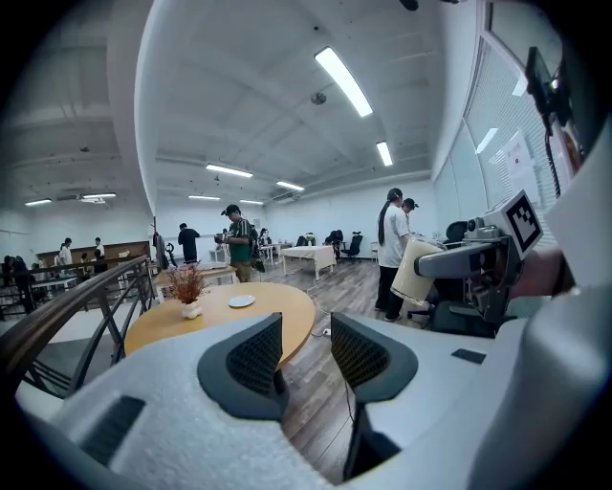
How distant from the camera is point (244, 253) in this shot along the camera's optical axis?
2.07m

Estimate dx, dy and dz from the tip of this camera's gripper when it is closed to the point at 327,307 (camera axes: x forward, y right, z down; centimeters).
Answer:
(194.2, 31.8, 92.6)

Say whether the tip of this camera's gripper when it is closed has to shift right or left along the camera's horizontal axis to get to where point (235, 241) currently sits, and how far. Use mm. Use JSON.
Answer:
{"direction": "left", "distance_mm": 1005}

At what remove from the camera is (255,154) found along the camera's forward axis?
378.0 centimetres

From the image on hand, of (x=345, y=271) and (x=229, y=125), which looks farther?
(x=345, y=271)

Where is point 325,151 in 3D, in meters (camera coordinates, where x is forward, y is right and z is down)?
(4.047, 0.615, -2.851)

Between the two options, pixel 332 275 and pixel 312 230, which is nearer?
pixel 332 275

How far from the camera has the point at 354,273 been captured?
12.123ft

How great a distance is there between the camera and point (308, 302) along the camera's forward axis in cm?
75.5

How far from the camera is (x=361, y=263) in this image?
15.238 feet

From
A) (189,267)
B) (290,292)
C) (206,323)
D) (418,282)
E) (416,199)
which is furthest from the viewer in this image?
(416,199)

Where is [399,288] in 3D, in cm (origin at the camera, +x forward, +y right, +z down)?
(15.9, 11.7, 5.8)

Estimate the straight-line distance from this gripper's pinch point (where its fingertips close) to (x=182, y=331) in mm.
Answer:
719

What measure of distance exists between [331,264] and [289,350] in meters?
3.57

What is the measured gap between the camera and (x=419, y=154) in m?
3.26

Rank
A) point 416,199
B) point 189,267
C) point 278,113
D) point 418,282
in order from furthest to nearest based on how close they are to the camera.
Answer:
1. point 416,199
2. point 278,113
3. point 189,267
4. point 418,282

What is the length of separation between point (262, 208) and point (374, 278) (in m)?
6.46

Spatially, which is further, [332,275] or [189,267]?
[332,275]

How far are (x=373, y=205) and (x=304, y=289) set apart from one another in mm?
3886

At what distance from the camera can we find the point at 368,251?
5001mm

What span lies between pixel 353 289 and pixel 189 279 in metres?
2.65

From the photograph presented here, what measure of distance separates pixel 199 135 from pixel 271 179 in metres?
3.12

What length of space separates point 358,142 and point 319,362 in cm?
480.2

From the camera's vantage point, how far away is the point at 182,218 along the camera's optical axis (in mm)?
4966

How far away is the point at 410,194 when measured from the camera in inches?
158.21

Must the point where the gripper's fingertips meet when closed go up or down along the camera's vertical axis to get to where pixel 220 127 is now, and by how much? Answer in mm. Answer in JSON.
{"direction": "up", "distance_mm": 2595}

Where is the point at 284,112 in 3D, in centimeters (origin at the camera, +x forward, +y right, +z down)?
(235.4, -44.0, -268.8)
